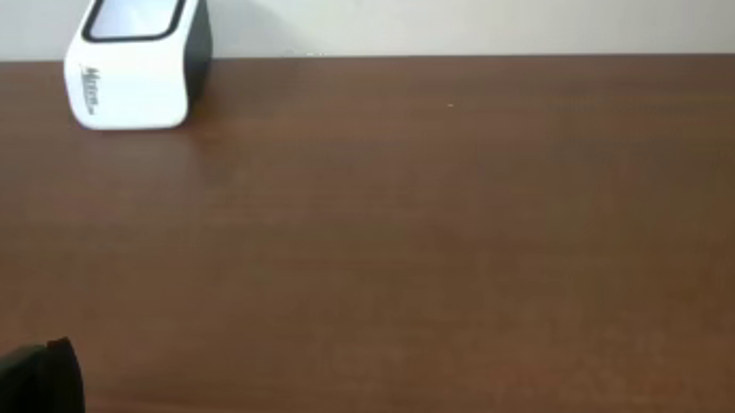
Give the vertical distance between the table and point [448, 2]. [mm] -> 49 millimetres
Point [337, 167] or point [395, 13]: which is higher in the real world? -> point [395, 13]
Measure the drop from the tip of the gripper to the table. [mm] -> 170 millimetres
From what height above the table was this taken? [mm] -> 247 millimetres
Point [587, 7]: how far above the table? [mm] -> 43 millimetres
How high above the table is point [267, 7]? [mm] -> 48 millimetres
